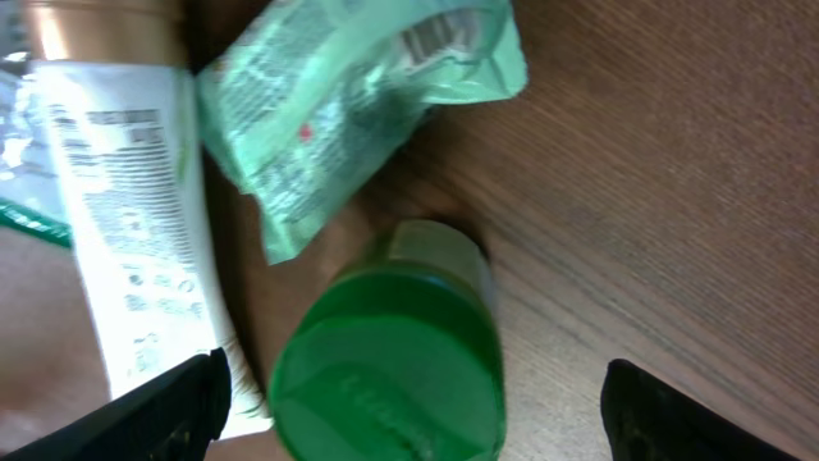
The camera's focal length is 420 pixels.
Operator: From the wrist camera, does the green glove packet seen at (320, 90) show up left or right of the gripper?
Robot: left
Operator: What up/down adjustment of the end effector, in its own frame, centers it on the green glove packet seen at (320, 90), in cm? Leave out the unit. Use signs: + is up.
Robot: 5.7
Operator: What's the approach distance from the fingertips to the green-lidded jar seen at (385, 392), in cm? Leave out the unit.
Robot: 0.6
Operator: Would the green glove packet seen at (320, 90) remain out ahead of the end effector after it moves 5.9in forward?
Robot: no
